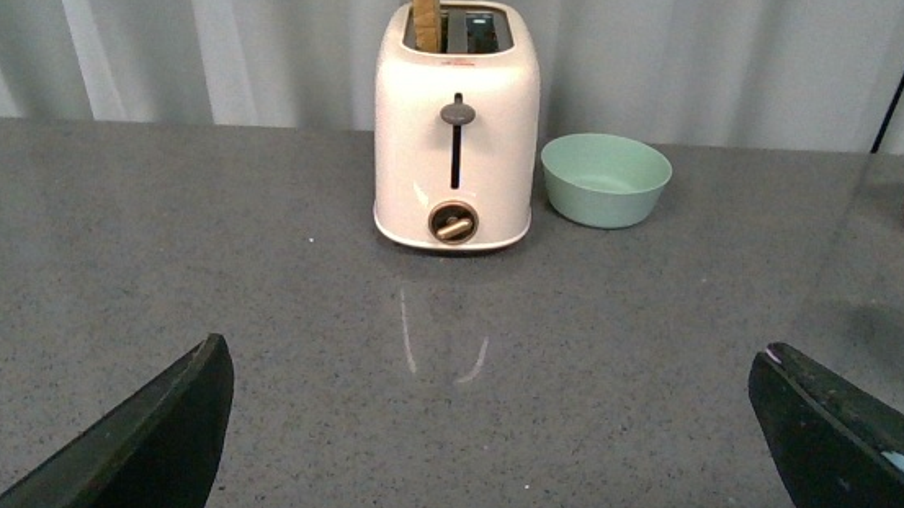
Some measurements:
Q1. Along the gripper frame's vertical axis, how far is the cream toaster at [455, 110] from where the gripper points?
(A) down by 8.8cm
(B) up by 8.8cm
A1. A

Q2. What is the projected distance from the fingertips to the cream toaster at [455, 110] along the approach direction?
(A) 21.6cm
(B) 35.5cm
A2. B

